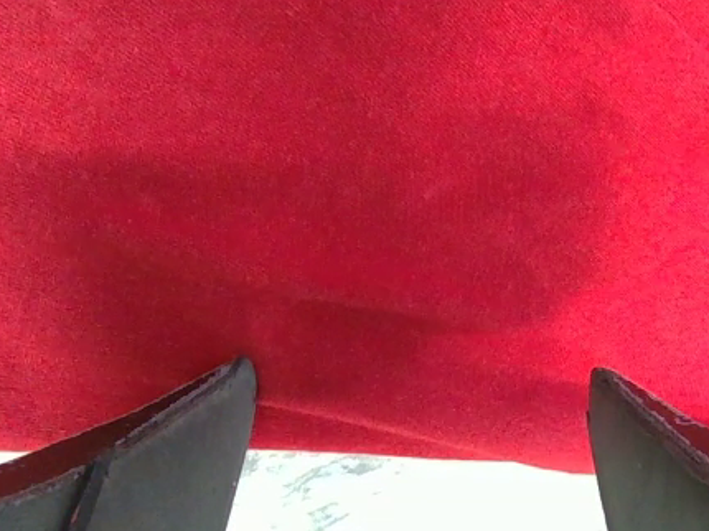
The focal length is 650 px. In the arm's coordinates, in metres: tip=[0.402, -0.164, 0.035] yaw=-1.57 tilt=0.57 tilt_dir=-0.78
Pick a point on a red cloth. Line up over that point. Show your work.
Red cloth: at (434, 159)
Where the gripper would land: (389, 337)
Gap right in the picture ≈ 0.011 m
Gap up in the picture ≈ 0.046 m
Picture right, in the arm's axes = (cos(yaw), sin(yaw)) = (cos(-1.57), sin(-1.57)) = (0.001, -1.000)
Picture up, in the arm's axes = (-sin(yaw), cos(yaw)) = (1.000, 0.001)
Move = gap right · picture right + gap up · picture up = 0.011 · (0.001, -1.000) + 0.046 · (1.000, 0.001) = (0.046, -0.011) m
Target = tip + move = (0.402, -0.164) + (0.046, -0.011) = (0.448, -0.175) m
Length of the move = √(0.046² + (-0.011)²) = 0.047 m
Lined up before the move (within 0.02 m)? 0.047 ≥ 0.02, so no
